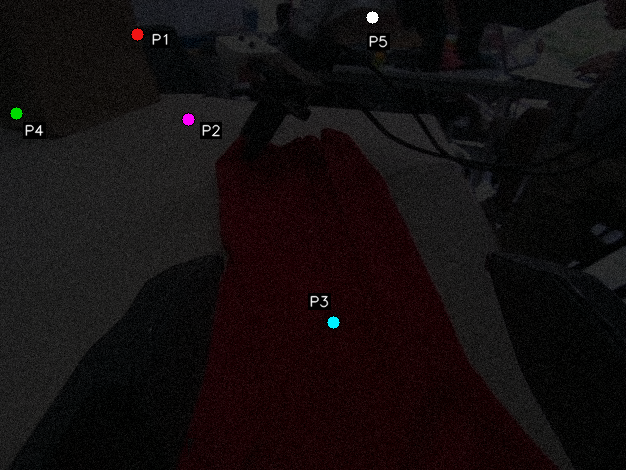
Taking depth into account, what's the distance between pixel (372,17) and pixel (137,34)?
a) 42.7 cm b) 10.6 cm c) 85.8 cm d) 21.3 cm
a)
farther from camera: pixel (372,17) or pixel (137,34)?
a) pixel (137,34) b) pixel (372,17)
a)
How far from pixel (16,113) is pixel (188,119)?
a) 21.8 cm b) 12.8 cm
a)
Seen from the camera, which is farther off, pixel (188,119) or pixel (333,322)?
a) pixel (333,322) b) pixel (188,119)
b)
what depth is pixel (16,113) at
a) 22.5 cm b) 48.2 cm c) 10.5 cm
b)
